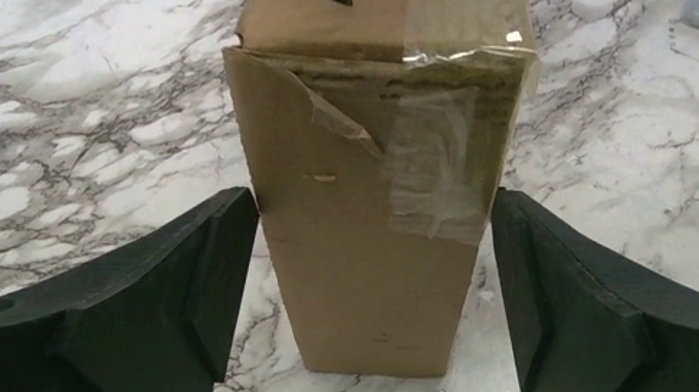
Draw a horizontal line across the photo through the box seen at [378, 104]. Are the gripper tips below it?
Yes.
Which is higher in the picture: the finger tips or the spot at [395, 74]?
The spot at [395, 74].
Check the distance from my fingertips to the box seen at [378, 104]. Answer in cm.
Approximately 4.4 cm.
